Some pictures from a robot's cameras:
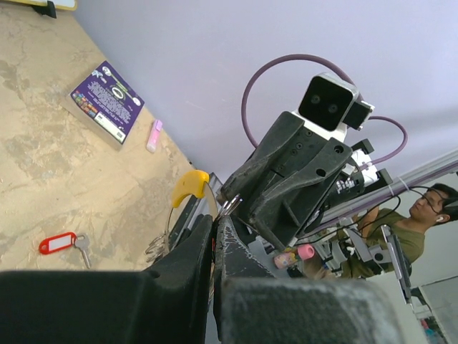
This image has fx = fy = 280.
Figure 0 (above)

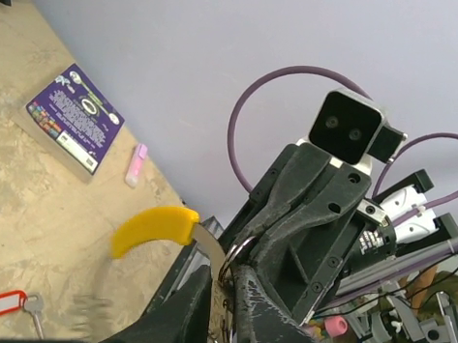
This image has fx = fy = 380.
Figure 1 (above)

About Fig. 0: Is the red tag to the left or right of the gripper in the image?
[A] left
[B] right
A
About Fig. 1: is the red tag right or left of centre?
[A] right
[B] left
B
